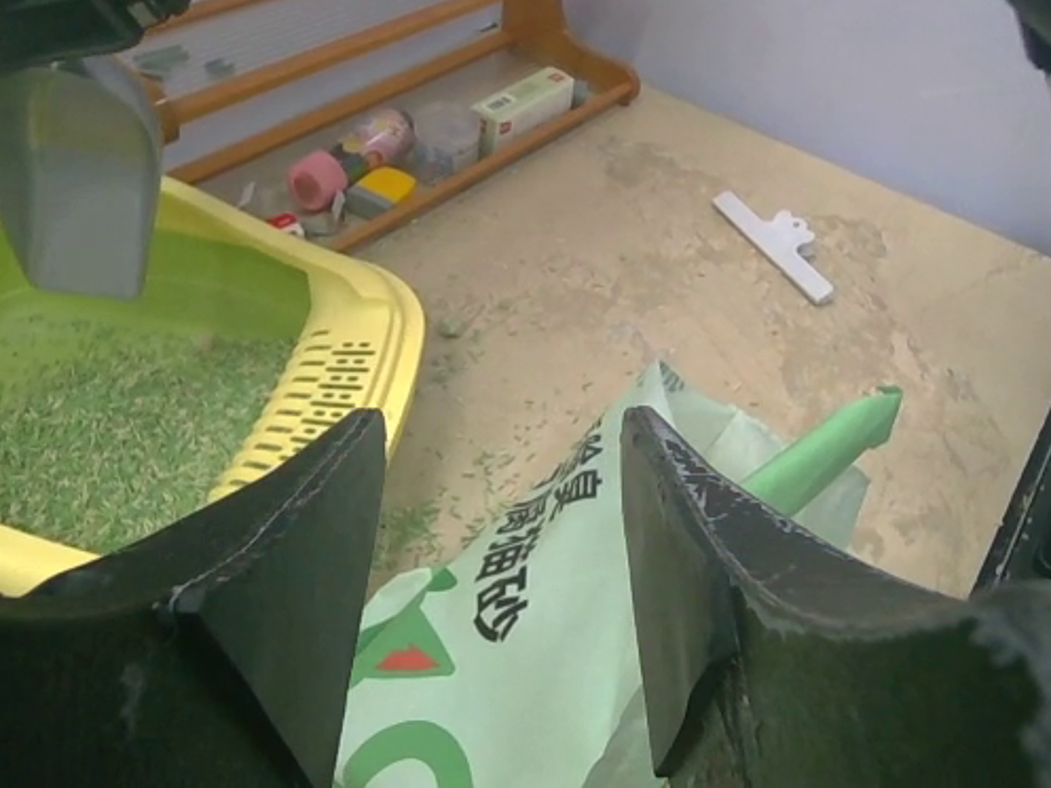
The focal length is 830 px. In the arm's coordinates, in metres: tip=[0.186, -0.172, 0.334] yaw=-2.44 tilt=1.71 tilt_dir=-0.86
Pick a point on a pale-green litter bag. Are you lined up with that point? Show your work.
Pale-green litter bag: at (498, 666)
Where the gripper would land if lowered vertically: (486, 756)
Error right in the picture ≈ 0.003 m
Error up in the picture ≈ 0.029 m
Picture right, in the arm's axes = (cos(yaw), sin(yaw)) = (cos(-2.44), sin(-2.44)) = (-0.764, -0.645)
Picture up, in the arm's axes = (-sin(yaw), cos(yaw)) = (0.645, -0.764)
Move = error right × picture right + error up × picture up = 0.003 × (-0.764, -0.645) + 0.029 × (0.645, -0.764) = (0.016, -0.024) m
New position = tip + move = (0.186, -0.172) + (0.016, -0.024) = (0.202, -0.196) m
Distance to move = √(0.016² + (-0.024)²) = 0.029 m
Lined up (within 0.02 m)? 0.029 ≥ 0.02, so no
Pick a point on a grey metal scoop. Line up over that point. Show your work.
Grey metal scoop: at (64, 138)
Where the gripper would land if lowered vertically: (486, 756)
Error right in the picture ≈ -0.205 m
Error up in the picture ≈ 0.235 m
Picture right, in the arm's axes = (cos(yaw), sin(yaw)) = (cos(-2.44), sin(-2.44)) = (-0.764, -0.645)
Picture up, in the arm's axes = (-sin(yaw), cos(yaw)) = (0.645, -0.764)
Move = error right × picture right + error up × picture up = -0.205 × (-0.764, -0.645) + 0.235 × (0.645, -0.764) = (0.308, -0.047) m
New position = tip + move = (0.186, -0.172) + (0.308, -0.047) = (0.494, -0.219) m
Distance to move = √(0.308² + (-0.047)²) = 0.312 m
Already lined up (within 0.02 m)? 0.312 ≥ 0.02, so no
